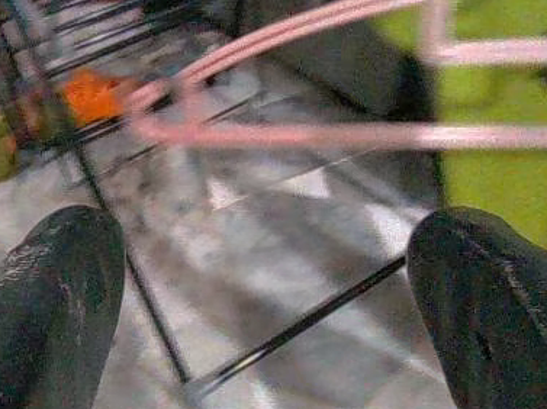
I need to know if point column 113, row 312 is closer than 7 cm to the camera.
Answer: No.
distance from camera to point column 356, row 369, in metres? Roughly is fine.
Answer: 0.91 m.
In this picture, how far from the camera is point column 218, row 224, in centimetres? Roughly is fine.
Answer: 115 cm.
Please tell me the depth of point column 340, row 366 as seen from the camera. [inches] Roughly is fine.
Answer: 36 in.
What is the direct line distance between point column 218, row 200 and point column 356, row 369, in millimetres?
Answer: 452 mm.
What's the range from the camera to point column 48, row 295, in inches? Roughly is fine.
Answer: 3 in.
